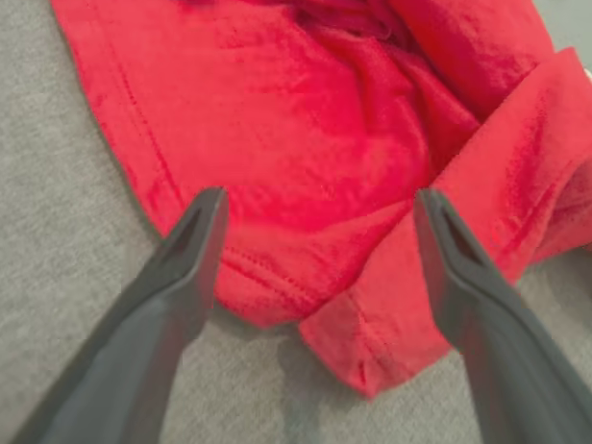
From the lens, the spot at pixel <17, 177> is about 148 millimetres away.
Measured in 3D, the distance from the spot at pixel <507, 215> to the spot at pixel <237, 350> is 101 millimetres.
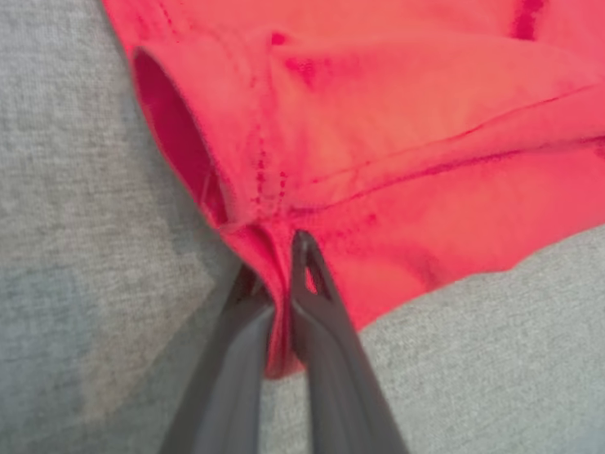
From the lens, the spot at pixel <376, 280> is about 115 millimetres away.
Measured in 3D, the distance from the spot at pixel <183, 16> to the spot at pixel <46, 318> is 76 millimetres.
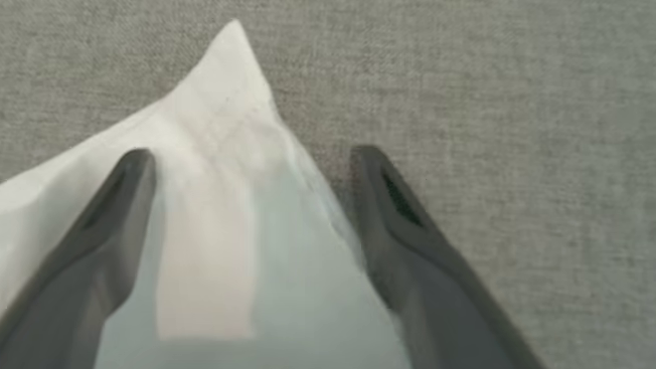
From the lens, the spot at pixel <547, 89> is about 132 millimetres away.
Measured in 3D, the distance from the spot at pixel <547, 89> to the spot at pixel <362, 9> is 50 millimetres.
